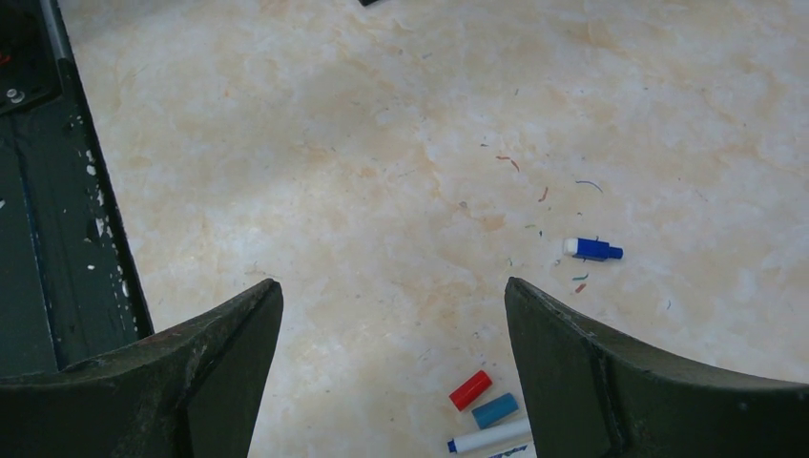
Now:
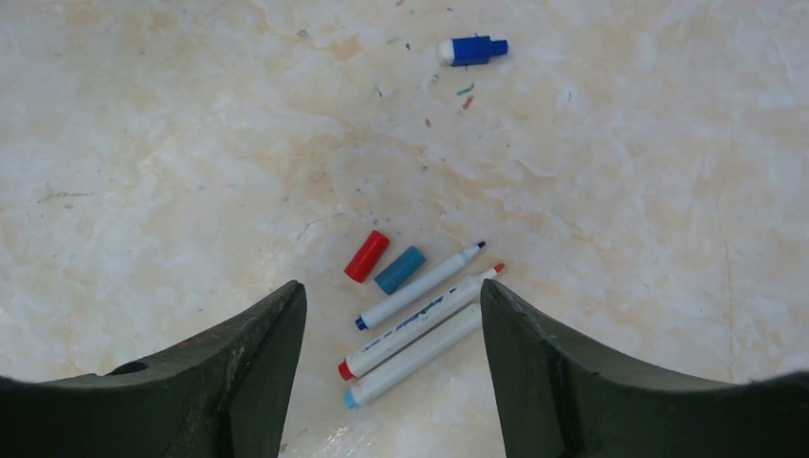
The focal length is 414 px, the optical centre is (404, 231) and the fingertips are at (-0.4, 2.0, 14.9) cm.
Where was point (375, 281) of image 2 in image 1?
[472, 413]
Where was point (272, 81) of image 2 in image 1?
[432, 233]
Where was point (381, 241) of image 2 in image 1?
[485, 381]
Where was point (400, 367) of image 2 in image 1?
out of view
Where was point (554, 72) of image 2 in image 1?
[659, 283]
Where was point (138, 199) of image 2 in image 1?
[311, 292]
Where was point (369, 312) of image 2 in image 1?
[461, 439]
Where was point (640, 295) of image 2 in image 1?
out of view
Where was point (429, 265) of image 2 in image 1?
[519, 413]
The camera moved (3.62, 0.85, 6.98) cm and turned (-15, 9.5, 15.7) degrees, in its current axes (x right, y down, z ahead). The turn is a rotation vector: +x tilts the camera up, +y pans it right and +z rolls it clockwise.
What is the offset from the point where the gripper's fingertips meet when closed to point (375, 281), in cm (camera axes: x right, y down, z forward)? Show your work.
In image 1: (472, 413)
Lens distortion: small
With the camera's turn undone = (472, 413) rotated by (15, -9.5, -15.7) degrees = (429, 280)
Parallax in x = 429 − 375 = 54 px
Pixels from centre = 429 − 404 = 25 px
Depth = (focal length × move right − pixels from centre × move ahead) ÷ parallax = (414 × 3.62 − 25 × 6.98) ÷ 54 = (1498.68 − 174.5) ÷ 54 = 1324.18 ÷ 54 = 24.5 cm
Right of the camera = (x − centre x) × depth ÷ focal length = (375 − 404) × 24.5 ÷ 414 = -1.7 cm
Down from the camera = (y − centre y) × depth ÷ focal length = (281 − 231) × 24.5 ÷ 414 = 3.0 cm
Offset = (right, down, depth) − fingertips = (-1.7, 3.0, 24.5) − (-0.4, 2.0, 14.9) = (-1.3, 1.0, 9.6) cm
If I closed now, would that point be between the fingertips? no
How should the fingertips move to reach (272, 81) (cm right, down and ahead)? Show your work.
In image 1: (432, 233)
Lens distortion: small
With the camera's turn undone = (432, 233) rotated by (15, -9.5, -15.7) degrees = (348, 125)
Parallax in x = 348 − 272 = 76 px
Pixels from centre = 348 − 404 = -56 px
Depth = (focal length × move right − pixels from centre × move ahead) ÷ parallax = (414 × 3.62 − (-56) × 6.98) ÷ 76 = (1498.68 − (-390.88)) ÷ 76 = 1889.56 ÷ 76 = 24.9 cm
Right of the camera = (x − centre x) × depth ÷ focal length = (272 − 404) × 24.9 ÷ 414 = -7.9 cm
Down from the camera = (y − centre y) × depth ÷ focal length = (81 − 231) × 24.9 ÷ 414 = -9.0 cm
Offset = (right, down, depth) − fingertips = (-7.9, -9.0, 24.9) − (-0.4, 2.0, 14.9) = (-7.5, -11.0, 10.0) cm
If I closed now, would that point be between the fingertips? no
